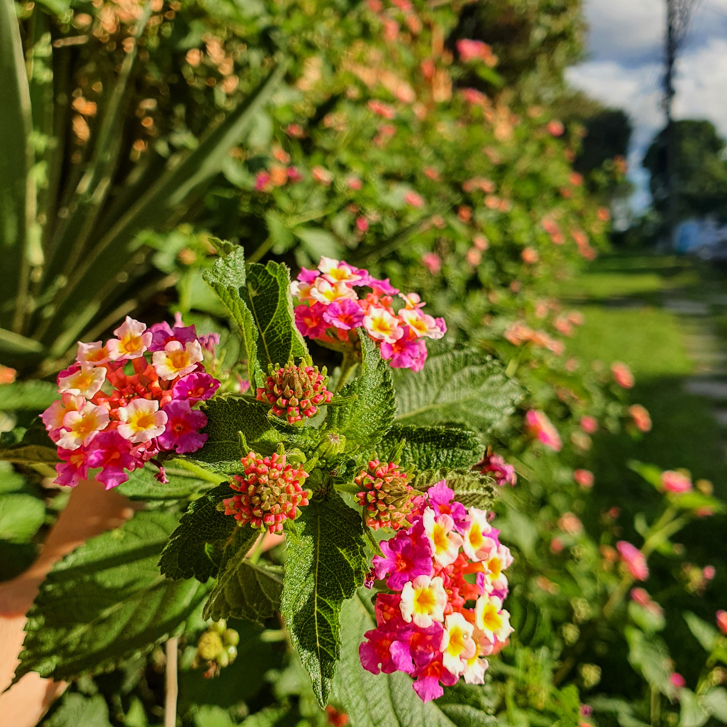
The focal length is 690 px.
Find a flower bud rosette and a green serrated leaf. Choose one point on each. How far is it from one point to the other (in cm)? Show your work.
Flower bud rosette: at (267, 492), depth ≈ 9.6 cm
Green serrated leaf: at (322, 584), depth ≈ 10.4 cm
Offset across the image ≈ 1.7 cm
Depth offset = 10.4 - 9.6 = 0.8 cm
Straight-line distance = sqrt(offset across the image^2 + depth offset^2) = sqrt(1.7^2 + 0.8^2) = 1.9 cm
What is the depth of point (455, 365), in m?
0.14
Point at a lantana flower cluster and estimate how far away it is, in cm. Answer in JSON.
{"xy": [439, 595], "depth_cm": 10.2}
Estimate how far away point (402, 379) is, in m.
0.14
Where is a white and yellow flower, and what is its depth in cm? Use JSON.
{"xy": [442, 536], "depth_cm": 10.5}
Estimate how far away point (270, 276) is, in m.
0.12
